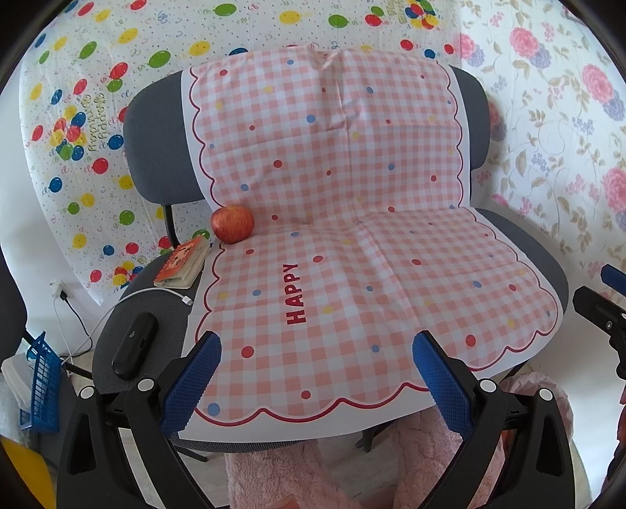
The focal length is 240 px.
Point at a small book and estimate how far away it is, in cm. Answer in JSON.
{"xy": [183, 261], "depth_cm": 35.2}
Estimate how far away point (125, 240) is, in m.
0.524
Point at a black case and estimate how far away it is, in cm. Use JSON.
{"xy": [135, 345], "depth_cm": 23.0}
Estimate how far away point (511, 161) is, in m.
0.511
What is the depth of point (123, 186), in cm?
43.8
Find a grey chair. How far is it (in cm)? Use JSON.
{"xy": [156, 129], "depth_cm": 32.4}
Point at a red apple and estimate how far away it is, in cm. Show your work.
Location: (232, 224)
Edges: (213, 231), (253, 215)
Size in the image = √((253 − 213)² + (231 − 215)²) = 43 px
True size ≈ 7.8 cm
Distance = focal length × true size ÷ size in the image = 240 × 7.8 ÷ 43 = 43.5 cm
